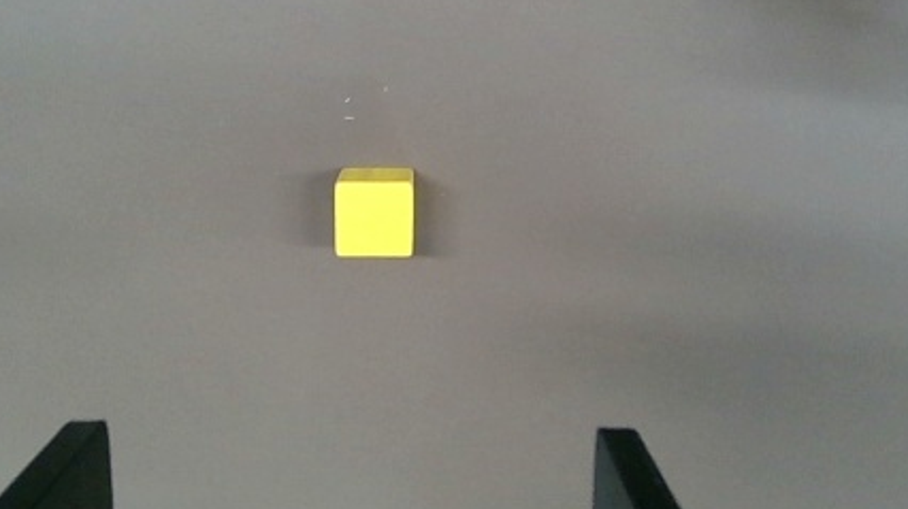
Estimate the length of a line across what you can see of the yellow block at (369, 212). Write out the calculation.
Physical size ≈ 4.8 cm
Edge pixels: (335, 212), (412, 212)
Apparent size = 412 - 335 = 77 px
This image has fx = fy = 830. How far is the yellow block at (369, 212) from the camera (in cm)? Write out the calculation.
Depth = focal length * physical size / apparent size = 830 * 4.8 / 77 = 51.7 cm
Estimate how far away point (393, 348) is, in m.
0.592
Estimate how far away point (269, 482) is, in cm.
61.2
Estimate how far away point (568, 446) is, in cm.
60.0
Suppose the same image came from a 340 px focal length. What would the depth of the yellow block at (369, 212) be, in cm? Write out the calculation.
Depth = focal length * physical size / apparent size = 340 * 4.8 / 77 = 21.2 cm
